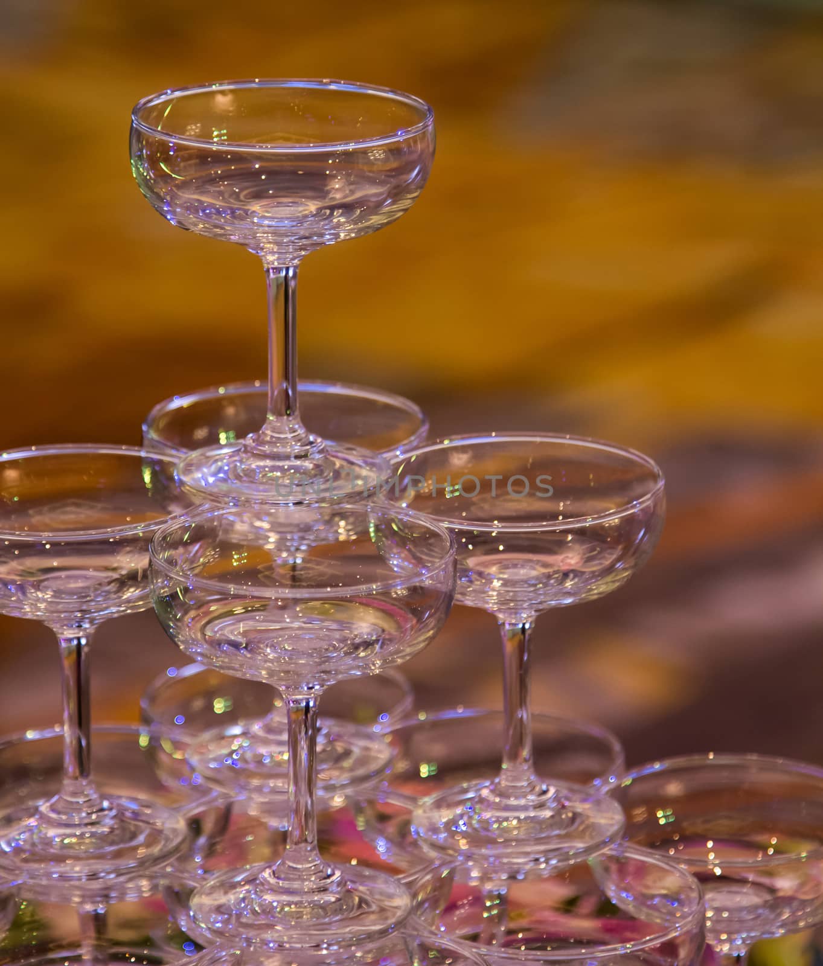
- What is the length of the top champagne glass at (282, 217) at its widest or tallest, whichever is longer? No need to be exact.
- Maybe 132 millimeters.
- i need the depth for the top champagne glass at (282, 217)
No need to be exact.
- I'd estimate 786 millimeters.
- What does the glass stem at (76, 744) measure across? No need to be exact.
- 9 millimeters
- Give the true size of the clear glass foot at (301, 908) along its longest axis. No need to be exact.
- 67 millimeters, roughly.
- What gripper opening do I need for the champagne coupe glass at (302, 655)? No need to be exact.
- Close to 77 millimeters.
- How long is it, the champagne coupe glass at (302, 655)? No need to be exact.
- About 134 millimeters.
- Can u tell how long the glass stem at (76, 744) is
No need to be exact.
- Somewhere around 66 millimeters.
